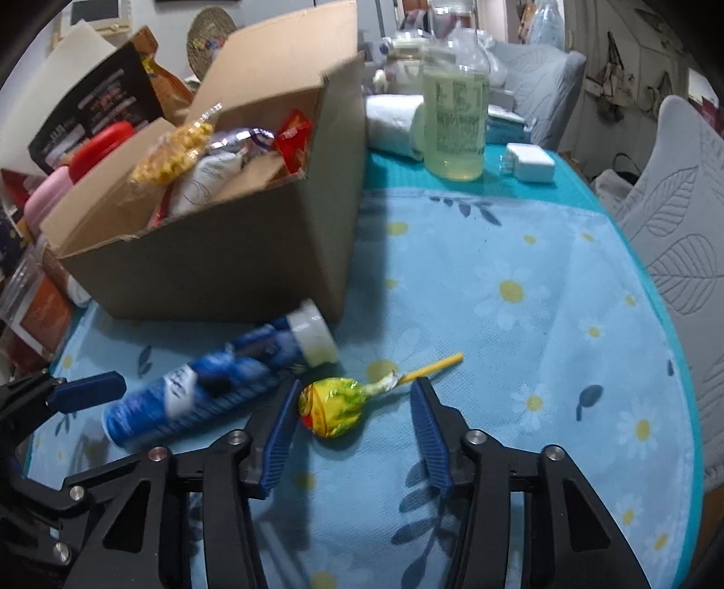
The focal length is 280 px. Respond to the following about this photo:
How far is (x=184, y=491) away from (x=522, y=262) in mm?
206

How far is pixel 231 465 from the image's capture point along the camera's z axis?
0.198 ft

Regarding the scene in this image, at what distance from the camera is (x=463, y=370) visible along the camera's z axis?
0.124 m

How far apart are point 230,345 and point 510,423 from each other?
0.132 metres

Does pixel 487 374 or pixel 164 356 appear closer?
pixel 487 374

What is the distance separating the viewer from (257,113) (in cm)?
24.6

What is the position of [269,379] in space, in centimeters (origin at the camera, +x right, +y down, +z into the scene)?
(-3.8, 3.1, 11.5)

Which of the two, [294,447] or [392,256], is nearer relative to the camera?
[294,447]

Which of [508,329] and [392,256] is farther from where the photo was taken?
[392,256]

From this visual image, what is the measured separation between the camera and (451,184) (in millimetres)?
230

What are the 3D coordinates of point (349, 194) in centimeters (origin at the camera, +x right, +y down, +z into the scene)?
(-0.4, -7.4, 16.8)

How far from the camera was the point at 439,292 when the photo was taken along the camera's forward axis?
0.503 feet

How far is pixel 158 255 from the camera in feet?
0.353

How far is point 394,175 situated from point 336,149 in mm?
141

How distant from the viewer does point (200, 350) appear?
153 millimetres

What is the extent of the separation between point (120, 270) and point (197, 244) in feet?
0.234

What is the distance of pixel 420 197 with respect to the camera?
0.212 metres

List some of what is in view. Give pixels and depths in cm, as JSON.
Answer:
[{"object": "bench", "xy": [520, 363], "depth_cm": 12.0}, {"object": "lollipop", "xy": [332, 406], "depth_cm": 10.6}]
